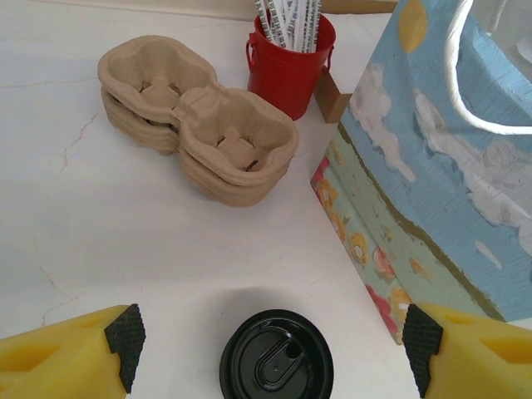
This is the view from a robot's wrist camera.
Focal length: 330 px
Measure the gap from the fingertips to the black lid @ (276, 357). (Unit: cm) Close to 20.6 centimetres.
